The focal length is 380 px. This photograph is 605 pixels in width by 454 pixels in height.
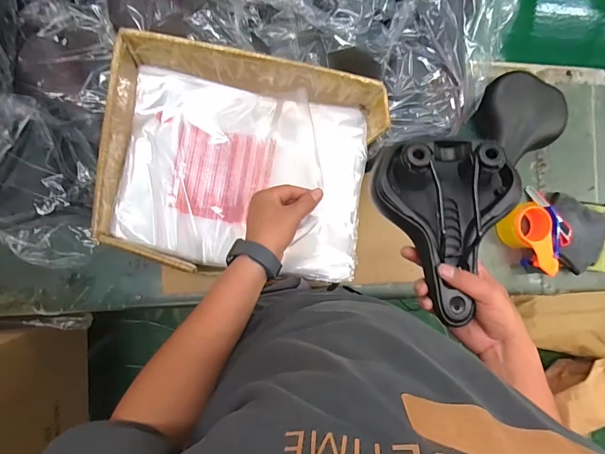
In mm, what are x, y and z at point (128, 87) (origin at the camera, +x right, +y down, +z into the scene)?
(-264, -212, 569)

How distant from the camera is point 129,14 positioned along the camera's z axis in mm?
559

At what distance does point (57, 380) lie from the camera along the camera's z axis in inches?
31.92

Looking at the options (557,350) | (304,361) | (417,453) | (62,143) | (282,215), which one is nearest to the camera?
(417,453)

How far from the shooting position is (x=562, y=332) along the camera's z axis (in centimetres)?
147.1

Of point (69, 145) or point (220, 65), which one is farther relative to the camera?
point (69, 145)

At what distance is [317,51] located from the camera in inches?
25.06

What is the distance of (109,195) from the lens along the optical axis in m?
0.534

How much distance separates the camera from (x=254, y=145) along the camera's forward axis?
2.133 feet

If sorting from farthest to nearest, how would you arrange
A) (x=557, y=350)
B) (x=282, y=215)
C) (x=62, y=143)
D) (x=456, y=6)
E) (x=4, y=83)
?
(x=557, y=350)
(x=456, y=6)
(x=62, y=143)
(x=4, y=83)
(x=282, y=215)

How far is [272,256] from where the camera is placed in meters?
0.474

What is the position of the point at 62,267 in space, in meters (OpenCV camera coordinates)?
(-0.436, 0.074, 0.682)

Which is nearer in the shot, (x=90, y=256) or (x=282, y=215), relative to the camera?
(x=282, y=215)

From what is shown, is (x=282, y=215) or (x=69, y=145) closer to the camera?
(x=282, y=215)

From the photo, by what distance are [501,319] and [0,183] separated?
737 millimetres

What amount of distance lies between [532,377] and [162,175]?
585mm

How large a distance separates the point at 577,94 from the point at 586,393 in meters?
1.110

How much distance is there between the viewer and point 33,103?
2.000 ft

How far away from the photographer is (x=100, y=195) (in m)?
0.512

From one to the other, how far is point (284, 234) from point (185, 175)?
0.247 m

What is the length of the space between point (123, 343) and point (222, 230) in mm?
910

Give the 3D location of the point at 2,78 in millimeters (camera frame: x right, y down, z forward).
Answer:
(-452, -224, 565)

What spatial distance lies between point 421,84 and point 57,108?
2.125 ft
